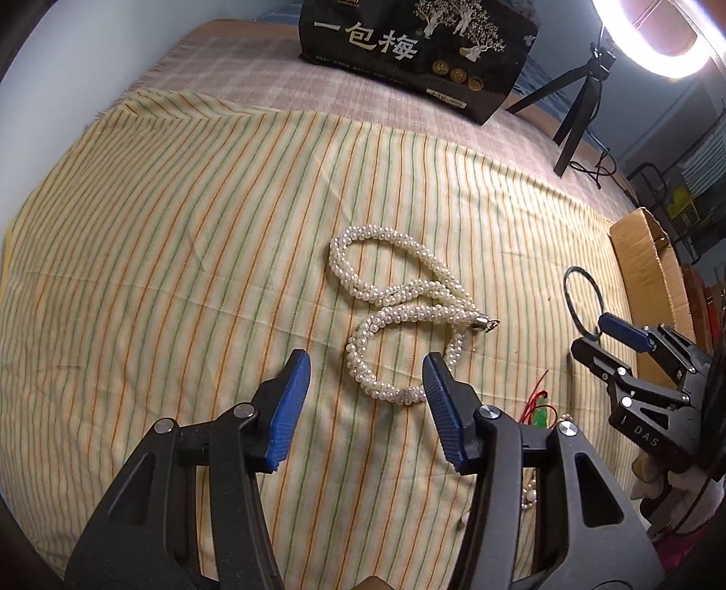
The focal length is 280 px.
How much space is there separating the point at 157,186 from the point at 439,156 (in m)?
0.21

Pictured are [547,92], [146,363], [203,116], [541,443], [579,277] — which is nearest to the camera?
[541,443]

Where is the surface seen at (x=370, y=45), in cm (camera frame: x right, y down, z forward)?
(0.6, -24.5, 20.6)

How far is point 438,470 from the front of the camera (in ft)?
0.39

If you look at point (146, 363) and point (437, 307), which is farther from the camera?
point (437, 307)

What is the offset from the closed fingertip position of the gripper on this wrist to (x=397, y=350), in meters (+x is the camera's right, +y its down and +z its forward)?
(0.018, -0.002, 0.009)

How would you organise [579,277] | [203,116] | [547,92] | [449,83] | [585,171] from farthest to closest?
[585,171] → [547,92] → [449,83] → [579,277] → [203,116]

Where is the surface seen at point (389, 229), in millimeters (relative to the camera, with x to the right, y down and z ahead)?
(16, -34, 164)

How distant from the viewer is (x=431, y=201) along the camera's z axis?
0.600 feet

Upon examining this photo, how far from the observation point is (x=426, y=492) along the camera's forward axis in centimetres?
11.4

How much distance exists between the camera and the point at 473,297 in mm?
164

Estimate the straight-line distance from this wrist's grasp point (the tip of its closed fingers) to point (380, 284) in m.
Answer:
0.04

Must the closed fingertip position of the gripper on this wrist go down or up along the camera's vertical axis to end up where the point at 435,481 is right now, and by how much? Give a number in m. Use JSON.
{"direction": "down", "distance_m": 0.068}

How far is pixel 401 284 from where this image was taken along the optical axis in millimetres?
154

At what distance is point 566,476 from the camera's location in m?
0.04

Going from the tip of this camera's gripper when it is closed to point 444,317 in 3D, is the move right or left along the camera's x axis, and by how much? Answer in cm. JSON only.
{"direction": "right", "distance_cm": 4.4}

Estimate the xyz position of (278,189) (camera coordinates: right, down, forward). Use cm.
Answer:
(-5.1, -5.7, 15.5)

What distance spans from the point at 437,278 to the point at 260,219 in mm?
107

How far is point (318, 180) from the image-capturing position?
16.5 cm

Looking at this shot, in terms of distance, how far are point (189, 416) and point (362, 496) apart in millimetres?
90

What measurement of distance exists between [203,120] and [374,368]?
214mm

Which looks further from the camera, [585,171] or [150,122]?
[585,171]

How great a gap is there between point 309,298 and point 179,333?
0.227 ft

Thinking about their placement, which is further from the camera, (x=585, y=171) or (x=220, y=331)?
(x=585, y=171)

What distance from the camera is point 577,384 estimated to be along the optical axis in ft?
0.52

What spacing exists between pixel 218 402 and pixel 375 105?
25.5cm

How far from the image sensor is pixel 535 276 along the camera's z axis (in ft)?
0.61
